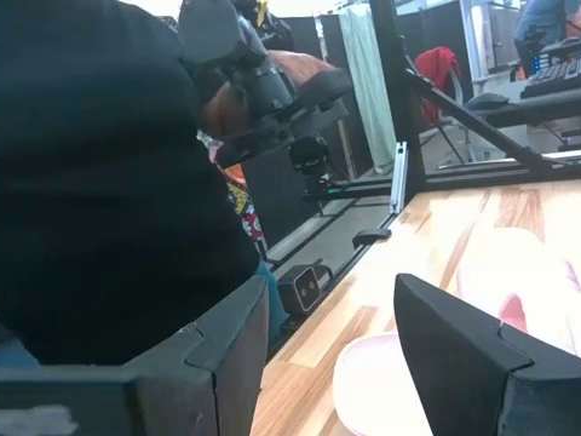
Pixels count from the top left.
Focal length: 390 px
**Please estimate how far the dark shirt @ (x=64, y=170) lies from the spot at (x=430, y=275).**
Around 42.2 cm.

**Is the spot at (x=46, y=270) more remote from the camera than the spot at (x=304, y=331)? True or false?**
False

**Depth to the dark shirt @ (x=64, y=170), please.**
Roughly 36.9 cm from the viewpoint.

